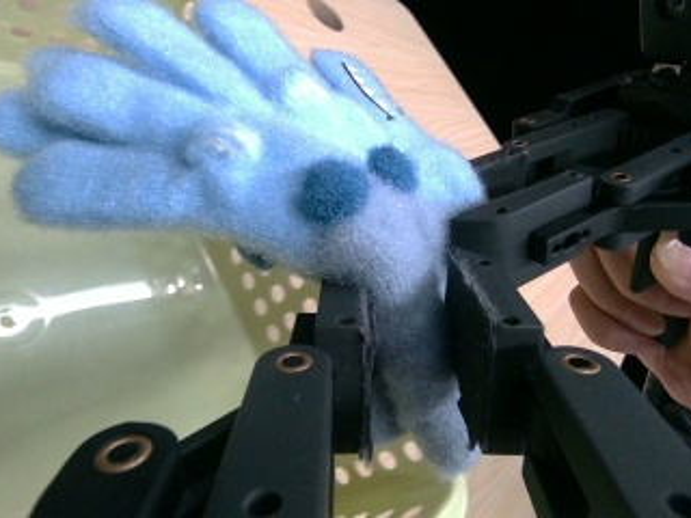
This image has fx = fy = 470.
Depth to the basket floor near [39, 357], please.
Around 7.6 inches.
Any idea how far the glove near [266, 184] is from pixel [309, 406]?
Around 1.9 inches.
Would pixel [676, 324] be more than 16 inches from the camera in this shot?
No
Relative to the camera, is pixel [309, 406] nearer than pixel [491, 244]?
Yes
Measure the straight-line distance from pixel [290, 320] to the basket floor near [39, 357].
Straight line: 4.0 inches.
